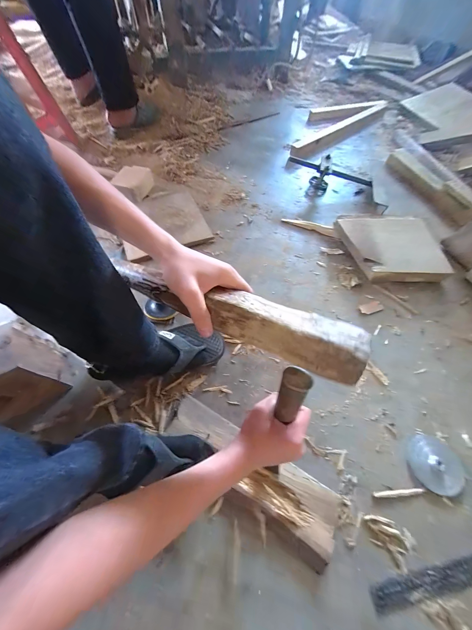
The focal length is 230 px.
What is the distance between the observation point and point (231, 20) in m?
1.337

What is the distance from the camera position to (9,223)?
0.582 ft

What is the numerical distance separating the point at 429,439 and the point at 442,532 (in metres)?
0.143

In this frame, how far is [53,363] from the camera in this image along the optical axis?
0.464 m

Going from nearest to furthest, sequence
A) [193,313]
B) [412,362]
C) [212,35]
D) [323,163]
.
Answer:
[193,313] → [412,362] → [323,163] → [212,35]

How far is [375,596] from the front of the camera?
1.154ft

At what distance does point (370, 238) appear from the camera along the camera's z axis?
2.331 ft

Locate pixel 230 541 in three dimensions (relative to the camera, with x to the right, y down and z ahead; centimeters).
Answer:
(-0.9, 37.2, 37.8)

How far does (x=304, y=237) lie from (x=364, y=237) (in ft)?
0.596

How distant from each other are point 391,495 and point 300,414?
0.287 meters

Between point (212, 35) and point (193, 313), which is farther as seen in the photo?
point (212, 35)

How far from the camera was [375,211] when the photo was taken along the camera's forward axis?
75.3 cm

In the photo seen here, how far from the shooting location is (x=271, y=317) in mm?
253

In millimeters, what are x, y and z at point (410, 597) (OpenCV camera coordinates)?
(269, 434, 353)

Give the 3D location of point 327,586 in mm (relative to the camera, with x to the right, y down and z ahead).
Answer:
(142, 422, 358)

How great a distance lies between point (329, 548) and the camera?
14.41 inches

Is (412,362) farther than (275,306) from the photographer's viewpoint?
Yes

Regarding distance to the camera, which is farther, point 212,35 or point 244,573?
point 212,35

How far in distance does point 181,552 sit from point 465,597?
0.445 meters

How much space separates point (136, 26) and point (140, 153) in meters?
0.733

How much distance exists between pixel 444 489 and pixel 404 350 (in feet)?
0.887

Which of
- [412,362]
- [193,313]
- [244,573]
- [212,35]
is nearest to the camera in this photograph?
[193,313]

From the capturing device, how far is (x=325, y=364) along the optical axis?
0.229 metres
